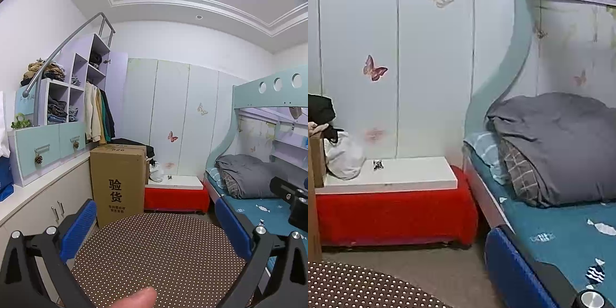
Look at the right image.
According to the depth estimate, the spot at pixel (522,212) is 1.3 meters from the camera.
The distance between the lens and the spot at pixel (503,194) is 1.5 meters.
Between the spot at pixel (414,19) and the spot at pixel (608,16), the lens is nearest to the spot at pixel (414,19).
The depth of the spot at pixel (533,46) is 1.8 meters.
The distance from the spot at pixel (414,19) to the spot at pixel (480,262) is 1.3 meters.
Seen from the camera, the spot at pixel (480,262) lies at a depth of 1.7 meters.
